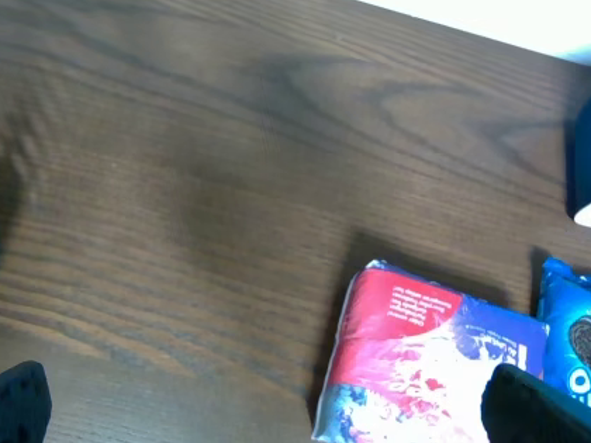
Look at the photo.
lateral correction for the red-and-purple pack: 10.0 centimeters right.
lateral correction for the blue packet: 23.6 centimeters right.
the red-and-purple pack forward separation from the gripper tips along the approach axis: 15.2 centimeters.
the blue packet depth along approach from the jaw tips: 21.8 centimeters.
